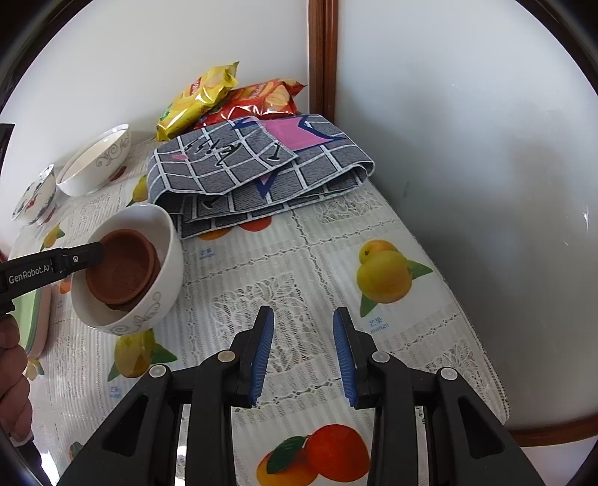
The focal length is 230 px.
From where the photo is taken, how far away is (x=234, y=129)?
0.890 ft

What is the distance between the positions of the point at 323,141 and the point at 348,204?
92 millimetres

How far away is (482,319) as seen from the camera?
275mm

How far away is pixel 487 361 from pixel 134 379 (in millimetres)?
325

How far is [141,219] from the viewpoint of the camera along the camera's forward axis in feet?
0.586

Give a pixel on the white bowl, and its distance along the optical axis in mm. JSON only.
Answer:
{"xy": [157, 299], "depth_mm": 136}

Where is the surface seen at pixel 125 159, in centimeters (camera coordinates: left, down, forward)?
(35.0, -18.9, 32.3)

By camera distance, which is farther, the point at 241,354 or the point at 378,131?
the point at 378,131

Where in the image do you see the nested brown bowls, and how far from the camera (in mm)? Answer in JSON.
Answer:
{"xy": [123, 269], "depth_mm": 162}

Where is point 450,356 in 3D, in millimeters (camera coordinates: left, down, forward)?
(-126, 87, 155)

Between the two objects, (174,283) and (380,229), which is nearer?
(174,283)

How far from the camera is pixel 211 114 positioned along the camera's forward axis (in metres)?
0.337

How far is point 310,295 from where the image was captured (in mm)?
192

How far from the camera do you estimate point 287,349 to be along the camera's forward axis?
0.543ft

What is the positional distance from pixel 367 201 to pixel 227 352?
224 millimetres

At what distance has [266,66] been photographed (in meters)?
0.403

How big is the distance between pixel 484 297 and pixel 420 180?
0.713 feet

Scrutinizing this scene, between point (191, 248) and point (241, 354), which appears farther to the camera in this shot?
point (191, 248)

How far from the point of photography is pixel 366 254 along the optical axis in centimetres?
21.4
